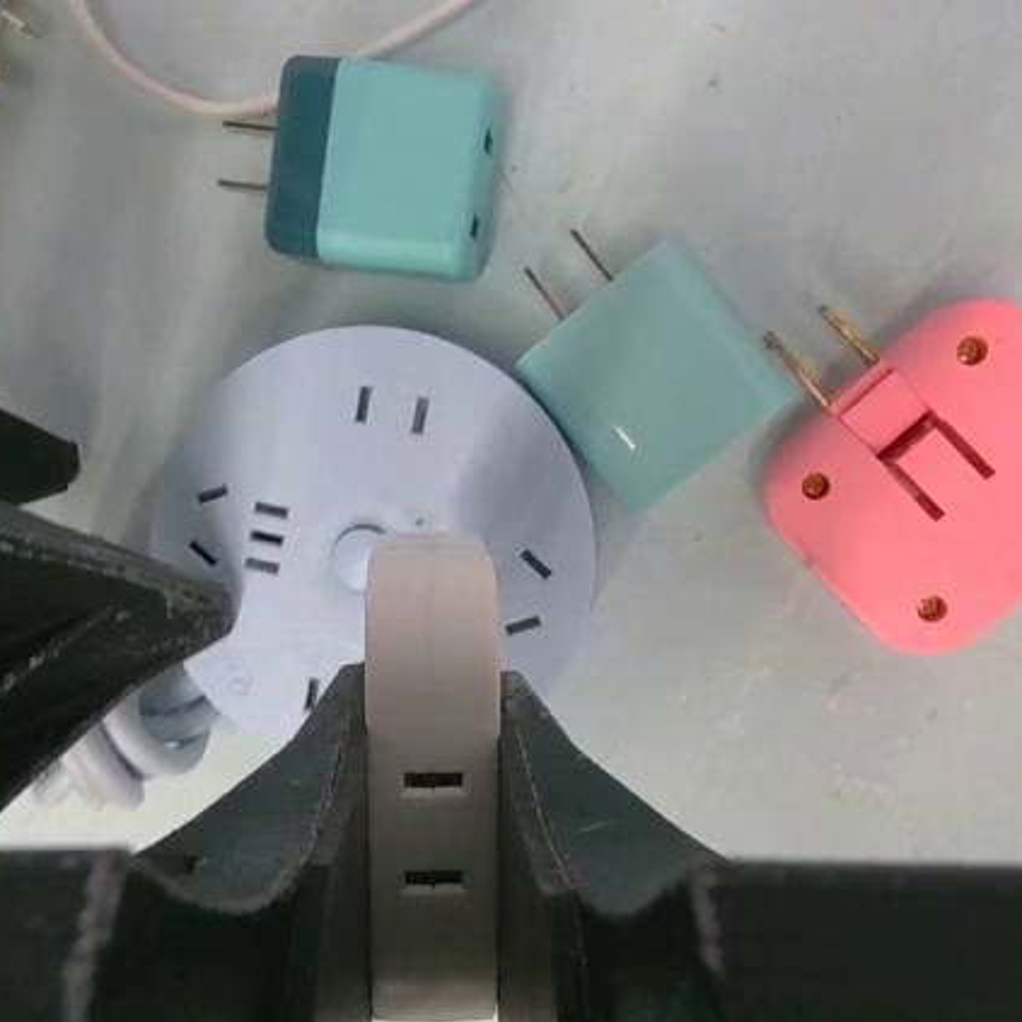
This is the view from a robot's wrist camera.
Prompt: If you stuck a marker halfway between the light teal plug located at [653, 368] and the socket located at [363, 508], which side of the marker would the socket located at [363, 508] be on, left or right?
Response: left

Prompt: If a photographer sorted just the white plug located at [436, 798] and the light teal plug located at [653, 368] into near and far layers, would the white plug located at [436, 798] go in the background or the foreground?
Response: the foreground

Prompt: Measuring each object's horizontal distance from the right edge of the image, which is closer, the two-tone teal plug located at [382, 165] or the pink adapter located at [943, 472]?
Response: the pink adapter

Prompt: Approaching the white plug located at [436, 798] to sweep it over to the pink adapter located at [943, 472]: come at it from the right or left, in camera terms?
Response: left

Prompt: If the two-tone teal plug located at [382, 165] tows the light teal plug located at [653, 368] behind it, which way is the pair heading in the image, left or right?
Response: left

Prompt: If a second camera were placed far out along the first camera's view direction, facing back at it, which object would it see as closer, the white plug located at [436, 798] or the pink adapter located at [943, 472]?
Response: the pink adapter

